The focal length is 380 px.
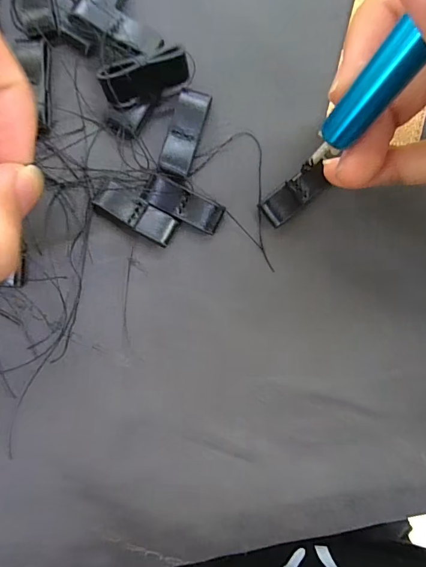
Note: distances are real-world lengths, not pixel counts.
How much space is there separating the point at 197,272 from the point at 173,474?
7.5 cm

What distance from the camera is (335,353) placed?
5.56 inches

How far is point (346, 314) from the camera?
0.457ft

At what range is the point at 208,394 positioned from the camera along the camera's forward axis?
14.3 cm

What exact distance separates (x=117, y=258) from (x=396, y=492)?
133mm

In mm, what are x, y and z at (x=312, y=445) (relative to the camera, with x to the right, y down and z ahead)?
(37, 60, 141)

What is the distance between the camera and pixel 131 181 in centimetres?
13.5

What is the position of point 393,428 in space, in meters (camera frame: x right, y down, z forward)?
(0.066, 0.053, 0.140)

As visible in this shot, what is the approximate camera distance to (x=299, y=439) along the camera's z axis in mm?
142

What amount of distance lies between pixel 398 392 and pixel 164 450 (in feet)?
0.289

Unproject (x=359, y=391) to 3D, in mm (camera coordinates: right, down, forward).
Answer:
(54, 40, 140)

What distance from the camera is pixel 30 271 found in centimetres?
13.4

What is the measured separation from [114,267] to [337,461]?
108mm

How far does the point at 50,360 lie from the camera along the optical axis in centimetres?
13.6

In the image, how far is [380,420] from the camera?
140 mm

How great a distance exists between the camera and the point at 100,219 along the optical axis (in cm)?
13.3

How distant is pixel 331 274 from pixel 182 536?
0.367 ft

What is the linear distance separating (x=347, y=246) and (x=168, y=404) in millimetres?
86
